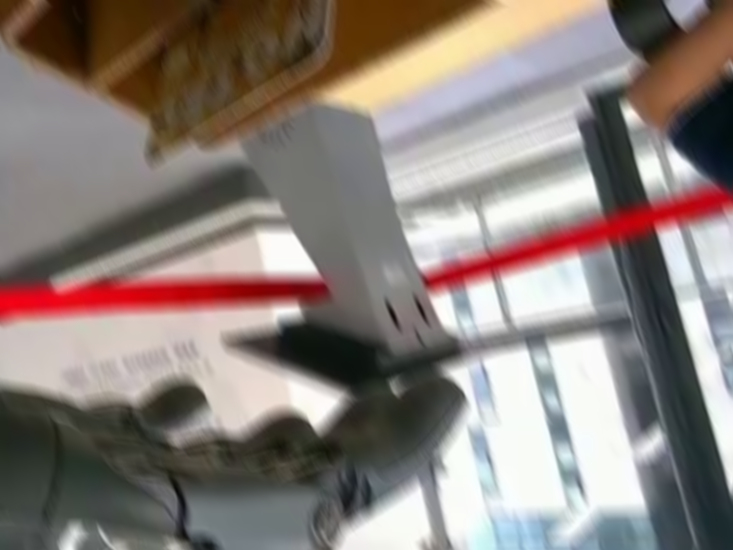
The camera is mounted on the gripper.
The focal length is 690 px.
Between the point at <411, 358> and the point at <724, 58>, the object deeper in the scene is the point at <411, 358>.
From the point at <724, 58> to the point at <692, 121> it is 7.5 centimetres.
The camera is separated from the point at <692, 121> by 81.7 centimetres.
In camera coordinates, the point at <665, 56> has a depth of 78.9 centimetres.
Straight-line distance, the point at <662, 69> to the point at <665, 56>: 1.4 centimetres.
